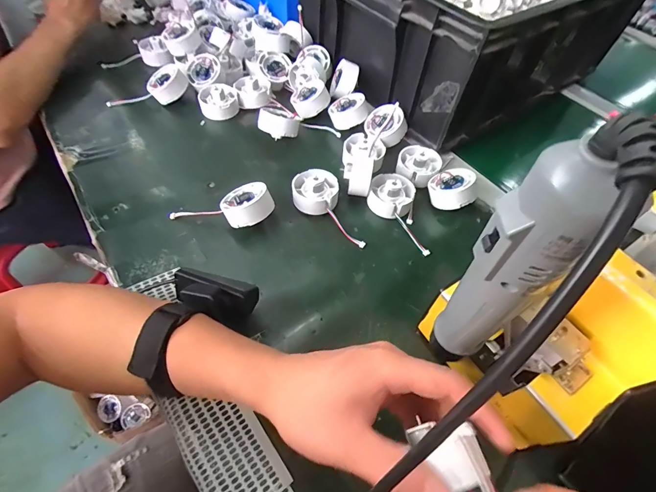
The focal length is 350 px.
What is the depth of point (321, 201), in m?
0.389
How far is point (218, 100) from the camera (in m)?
0.498
